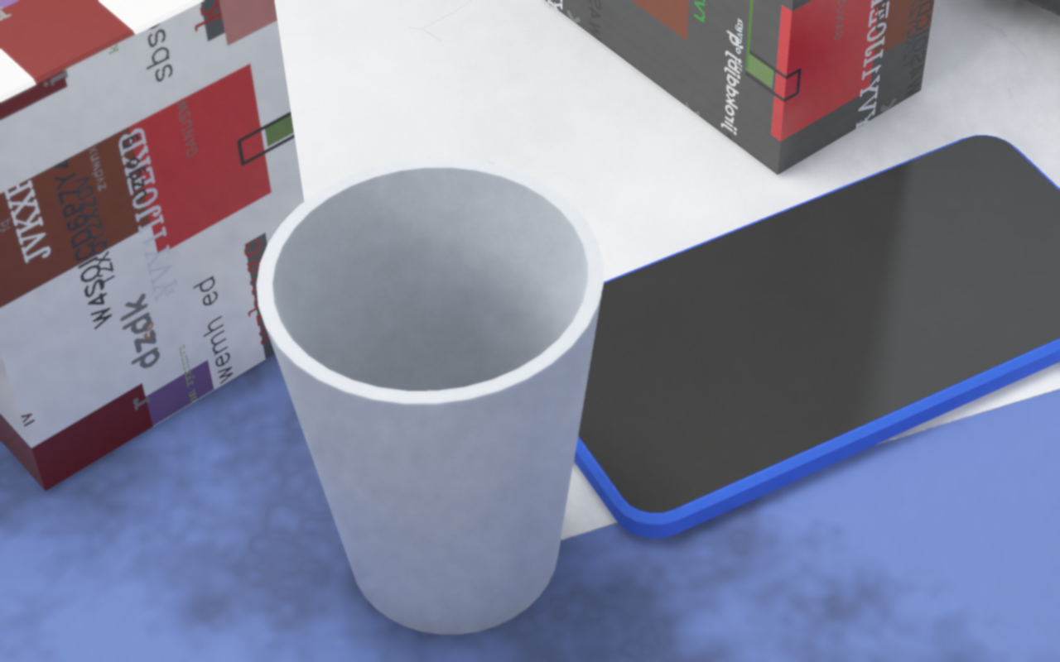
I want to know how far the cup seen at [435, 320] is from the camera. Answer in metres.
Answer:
0.436 meters
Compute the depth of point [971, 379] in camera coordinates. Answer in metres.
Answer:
0.474 meters
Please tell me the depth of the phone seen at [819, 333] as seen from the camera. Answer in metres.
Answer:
0.485 meters
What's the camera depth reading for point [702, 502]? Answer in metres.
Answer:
0.451 meters
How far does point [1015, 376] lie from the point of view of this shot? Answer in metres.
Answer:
0.480 meters
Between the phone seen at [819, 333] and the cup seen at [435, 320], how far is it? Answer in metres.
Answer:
0.104 meters
